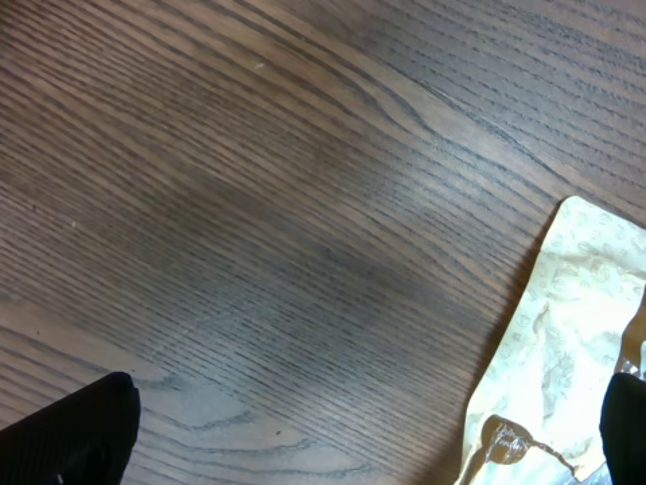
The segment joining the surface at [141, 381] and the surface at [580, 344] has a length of 0.198 m.
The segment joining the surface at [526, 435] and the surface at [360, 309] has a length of 0.095 m.
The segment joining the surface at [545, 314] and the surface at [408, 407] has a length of 0.075 m.
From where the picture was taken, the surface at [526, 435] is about 0.188 m away.
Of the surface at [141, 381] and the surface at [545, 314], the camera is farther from the surface at [141, 381].
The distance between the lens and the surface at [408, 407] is 0.201 m.
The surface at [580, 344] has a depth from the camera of 0.179 m.
